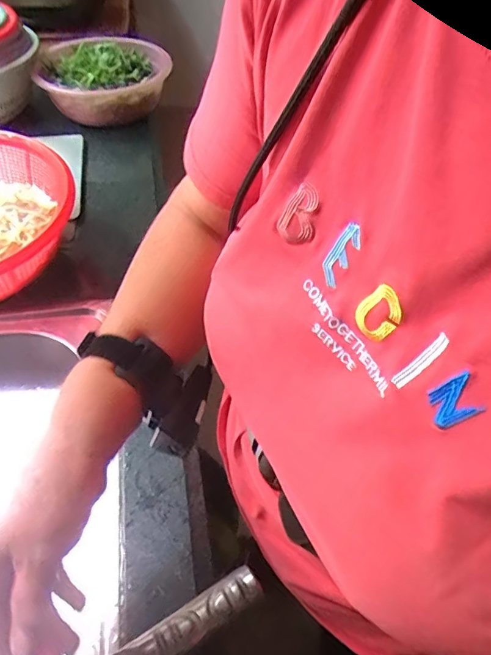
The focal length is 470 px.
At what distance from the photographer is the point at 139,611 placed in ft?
1.31

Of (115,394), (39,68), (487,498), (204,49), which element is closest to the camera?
(487,498)

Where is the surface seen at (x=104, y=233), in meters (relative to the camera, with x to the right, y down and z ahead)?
(-0.221, -0.147, 0.741)

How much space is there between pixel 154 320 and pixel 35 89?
83.9 cm

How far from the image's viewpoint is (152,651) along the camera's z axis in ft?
1.13

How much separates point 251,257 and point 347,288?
0.210 ft

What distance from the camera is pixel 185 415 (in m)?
0.36

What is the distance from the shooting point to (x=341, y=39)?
187mm

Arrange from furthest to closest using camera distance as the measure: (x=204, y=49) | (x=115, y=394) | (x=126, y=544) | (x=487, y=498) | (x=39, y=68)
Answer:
(x=204, y=49), (x=39, y=68), (x=126, y=544), (x=115, y=394), (x=487, y=498)

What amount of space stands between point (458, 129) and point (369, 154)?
0.133 feet

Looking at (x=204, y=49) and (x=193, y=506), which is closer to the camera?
(x=193, y=506)

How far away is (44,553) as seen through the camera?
0.907ft

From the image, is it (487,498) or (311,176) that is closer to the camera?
(487,498)

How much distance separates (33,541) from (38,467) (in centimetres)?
4.2

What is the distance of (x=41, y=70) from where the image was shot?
86.1 centimetres

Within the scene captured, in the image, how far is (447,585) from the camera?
0.660 feet

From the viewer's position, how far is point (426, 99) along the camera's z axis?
0.17m

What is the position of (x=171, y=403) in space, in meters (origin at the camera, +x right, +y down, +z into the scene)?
(-0.056, 0.057, 0.357)

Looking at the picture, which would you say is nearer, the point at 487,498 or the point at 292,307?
the point at 487,498

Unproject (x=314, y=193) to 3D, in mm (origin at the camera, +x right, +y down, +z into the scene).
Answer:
(32, -62, 220)

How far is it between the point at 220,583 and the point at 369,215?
0.31 meters

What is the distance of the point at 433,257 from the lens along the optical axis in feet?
0.56

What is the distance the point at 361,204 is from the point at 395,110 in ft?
0.12
